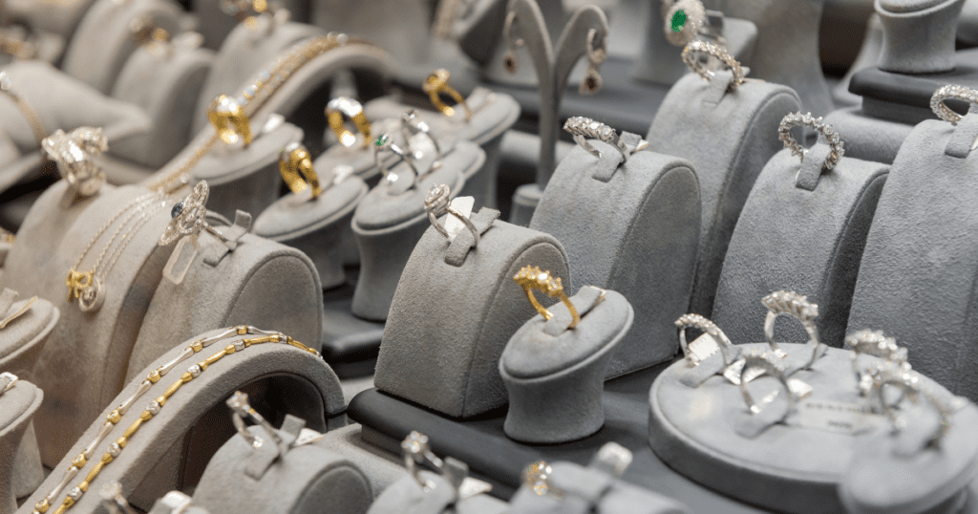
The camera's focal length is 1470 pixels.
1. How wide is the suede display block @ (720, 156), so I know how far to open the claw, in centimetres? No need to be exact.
4cm, roughly.
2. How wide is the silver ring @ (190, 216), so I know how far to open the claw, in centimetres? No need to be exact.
2cm, roughly.
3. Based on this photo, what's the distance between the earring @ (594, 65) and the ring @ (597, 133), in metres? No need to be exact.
roughly 0.12m
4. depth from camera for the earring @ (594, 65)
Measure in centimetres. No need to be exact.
The camera is 55cm from the earring @ (594, 65).
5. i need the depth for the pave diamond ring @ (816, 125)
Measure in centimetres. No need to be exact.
Its depth is about 42cm.
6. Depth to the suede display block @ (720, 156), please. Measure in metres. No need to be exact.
About 0.46m.
